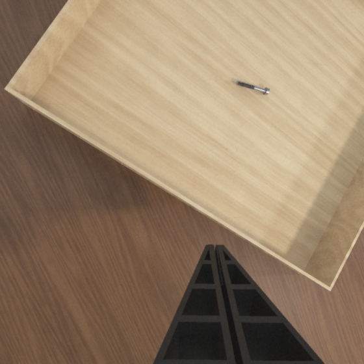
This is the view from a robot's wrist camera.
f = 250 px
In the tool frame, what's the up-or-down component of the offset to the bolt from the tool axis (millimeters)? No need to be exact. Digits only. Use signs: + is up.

76

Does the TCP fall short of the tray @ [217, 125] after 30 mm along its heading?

yep

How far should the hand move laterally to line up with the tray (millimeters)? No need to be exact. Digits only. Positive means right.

8

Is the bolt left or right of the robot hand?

right

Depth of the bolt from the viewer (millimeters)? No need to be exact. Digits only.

193

